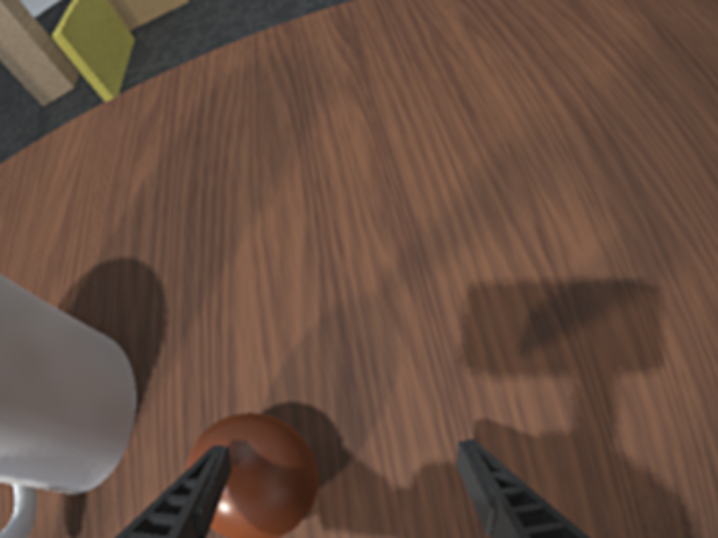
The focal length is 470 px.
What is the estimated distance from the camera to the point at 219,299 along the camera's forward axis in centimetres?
19.8

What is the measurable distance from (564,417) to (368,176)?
0.130 meters

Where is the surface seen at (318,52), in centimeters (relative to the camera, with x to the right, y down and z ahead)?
(-2.4, -13.1, 26.4)

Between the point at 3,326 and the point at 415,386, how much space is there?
14.4cm

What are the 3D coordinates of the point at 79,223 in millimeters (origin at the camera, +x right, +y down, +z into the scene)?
(-168, -28, 250)

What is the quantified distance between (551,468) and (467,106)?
16.5cm

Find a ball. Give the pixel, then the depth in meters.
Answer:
(260, 477), 0.120 meters

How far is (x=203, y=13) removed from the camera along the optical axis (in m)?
2.235

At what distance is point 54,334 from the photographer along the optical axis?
0.150 metres

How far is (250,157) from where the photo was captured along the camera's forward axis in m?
0.234

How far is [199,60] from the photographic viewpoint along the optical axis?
0.973 ft

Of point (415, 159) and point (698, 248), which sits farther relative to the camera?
point (415, 159)

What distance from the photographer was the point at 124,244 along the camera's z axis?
0.755 feet

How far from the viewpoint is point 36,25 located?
1.958m

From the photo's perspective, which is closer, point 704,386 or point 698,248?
point 704,386

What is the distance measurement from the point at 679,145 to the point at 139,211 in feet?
0.906

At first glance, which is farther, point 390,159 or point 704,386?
point 390,159

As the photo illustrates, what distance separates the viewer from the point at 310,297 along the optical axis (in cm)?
18.8
